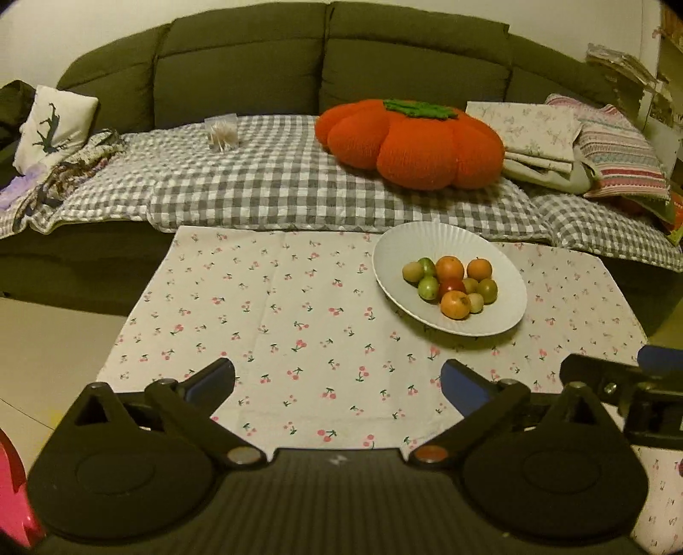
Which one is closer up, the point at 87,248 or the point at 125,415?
point at 125,415
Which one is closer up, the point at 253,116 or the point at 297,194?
point at 297,194
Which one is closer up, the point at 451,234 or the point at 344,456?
point at 344,456
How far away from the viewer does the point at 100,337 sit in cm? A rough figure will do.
69
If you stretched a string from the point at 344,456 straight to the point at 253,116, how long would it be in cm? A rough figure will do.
94
